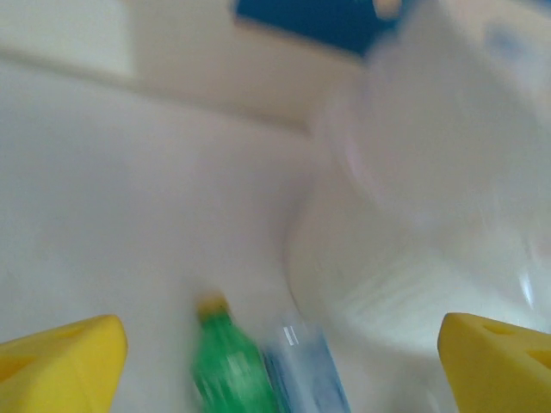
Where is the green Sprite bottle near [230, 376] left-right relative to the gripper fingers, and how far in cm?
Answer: 3.8 centimetres to the left
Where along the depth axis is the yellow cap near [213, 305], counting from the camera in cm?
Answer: 30.6 centimetres
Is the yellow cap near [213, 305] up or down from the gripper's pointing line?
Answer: down
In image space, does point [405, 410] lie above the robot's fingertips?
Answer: no
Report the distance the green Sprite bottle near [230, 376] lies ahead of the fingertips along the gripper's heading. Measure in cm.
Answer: 10.8 centimetres
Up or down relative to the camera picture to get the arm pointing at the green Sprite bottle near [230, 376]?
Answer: down
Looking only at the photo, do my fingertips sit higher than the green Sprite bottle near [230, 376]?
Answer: yes
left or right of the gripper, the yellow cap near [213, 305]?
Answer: left
